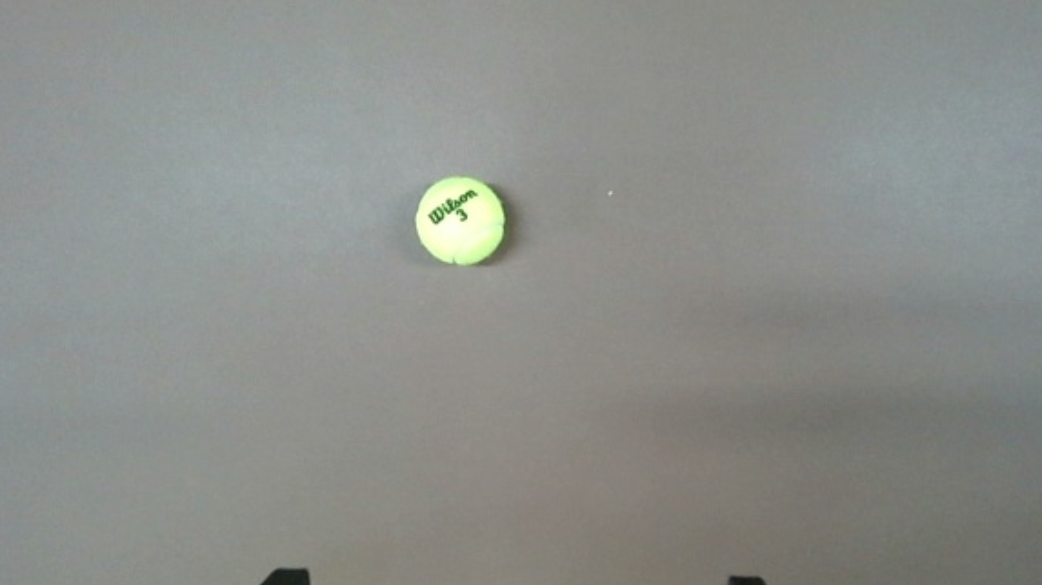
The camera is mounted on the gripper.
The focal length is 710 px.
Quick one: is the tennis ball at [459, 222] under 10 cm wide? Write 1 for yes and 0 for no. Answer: 1
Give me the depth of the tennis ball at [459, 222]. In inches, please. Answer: 21.1 in
